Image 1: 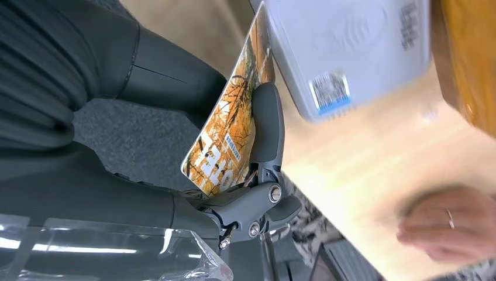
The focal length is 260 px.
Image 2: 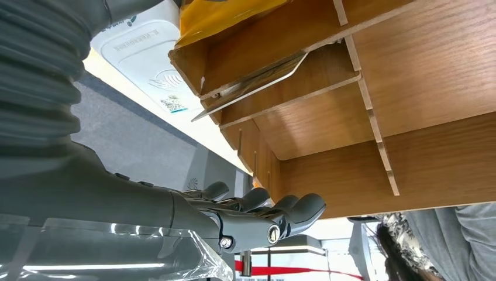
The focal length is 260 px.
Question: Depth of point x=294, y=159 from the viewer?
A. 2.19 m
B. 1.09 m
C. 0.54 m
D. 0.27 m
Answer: D

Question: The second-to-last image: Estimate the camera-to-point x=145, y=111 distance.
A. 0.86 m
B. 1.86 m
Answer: A

